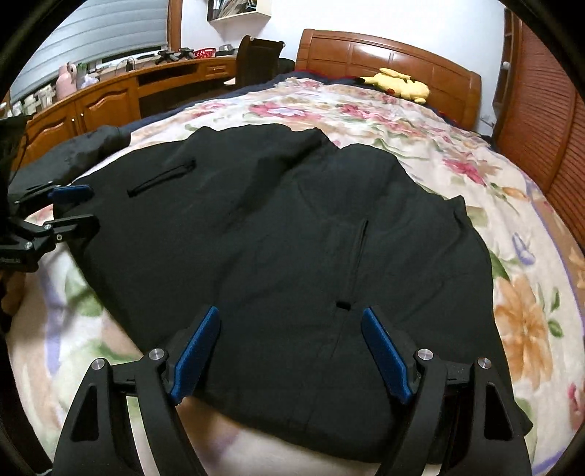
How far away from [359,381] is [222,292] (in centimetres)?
9.9

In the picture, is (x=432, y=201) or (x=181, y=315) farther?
(x=432, y=201)

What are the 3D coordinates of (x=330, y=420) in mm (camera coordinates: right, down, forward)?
(19, 85, 86)

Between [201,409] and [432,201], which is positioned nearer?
[201,409]

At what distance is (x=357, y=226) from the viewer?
0.18 meters

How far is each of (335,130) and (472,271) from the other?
1.455 feet

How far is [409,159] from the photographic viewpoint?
397 millimetres

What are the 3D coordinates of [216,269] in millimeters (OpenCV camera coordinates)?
(-50, 14, 148)

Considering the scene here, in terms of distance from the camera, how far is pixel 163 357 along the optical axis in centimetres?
6.7

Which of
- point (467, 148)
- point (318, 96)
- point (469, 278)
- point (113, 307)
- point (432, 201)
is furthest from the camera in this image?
point (318, 96)

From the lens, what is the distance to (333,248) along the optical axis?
165 millimetres

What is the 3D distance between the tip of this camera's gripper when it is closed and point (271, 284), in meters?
0.03

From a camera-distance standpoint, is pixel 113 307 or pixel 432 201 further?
pixel 432 201

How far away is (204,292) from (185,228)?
0.196 ft

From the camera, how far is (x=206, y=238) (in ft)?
0.53

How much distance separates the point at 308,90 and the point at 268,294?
1.29m

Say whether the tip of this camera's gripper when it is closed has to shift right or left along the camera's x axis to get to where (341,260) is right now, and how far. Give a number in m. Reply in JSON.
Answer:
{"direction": "right", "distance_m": 0.035}

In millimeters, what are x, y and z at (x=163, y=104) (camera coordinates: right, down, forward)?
(-797, -903, 1027)

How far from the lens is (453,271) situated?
0.17 metres

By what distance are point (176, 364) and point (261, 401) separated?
0.175 feet

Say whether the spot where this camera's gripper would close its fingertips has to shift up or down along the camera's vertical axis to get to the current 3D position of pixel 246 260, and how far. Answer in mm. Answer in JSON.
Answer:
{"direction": "up", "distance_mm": 29}

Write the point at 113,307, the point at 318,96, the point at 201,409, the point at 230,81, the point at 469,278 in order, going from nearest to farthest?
the point at 201,409
the point at 113,307
the point at 469,278
the point at 318,96
the point at 230,81

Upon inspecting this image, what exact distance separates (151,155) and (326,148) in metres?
0.24

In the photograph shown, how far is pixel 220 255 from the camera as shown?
0.509 feet

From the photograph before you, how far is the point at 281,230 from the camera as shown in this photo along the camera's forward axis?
0.18 m

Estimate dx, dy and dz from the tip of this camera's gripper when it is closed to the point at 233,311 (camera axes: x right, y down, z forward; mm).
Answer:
(-37, 2, 4)

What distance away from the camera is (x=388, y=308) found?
0.461 feet
